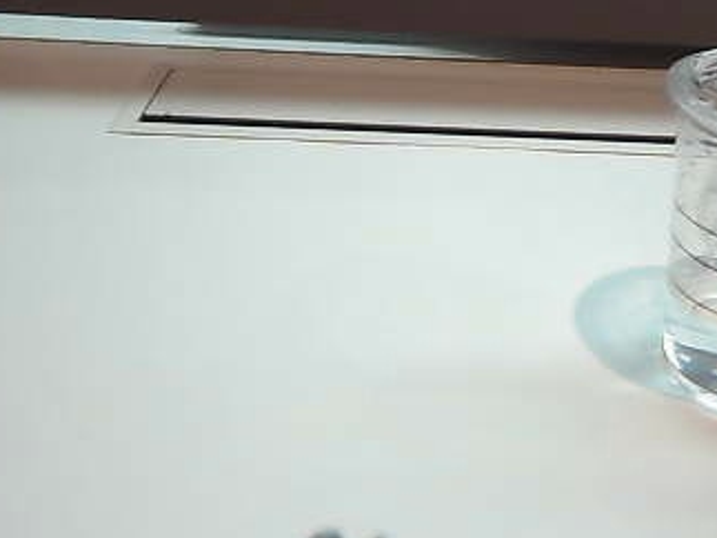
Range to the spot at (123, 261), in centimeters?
48.9 centimeters.

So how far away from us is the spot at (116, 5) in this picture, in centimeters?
71.3 centimeters.

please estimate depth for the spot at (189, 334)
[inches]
17.2 inches.

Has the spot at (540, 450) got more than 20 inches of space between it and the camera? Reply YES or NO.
NO.

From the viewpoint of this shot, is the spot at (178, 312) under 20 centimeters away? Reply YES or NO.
NO.

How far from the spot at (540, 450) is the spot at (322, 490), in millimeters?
81 millimeters.

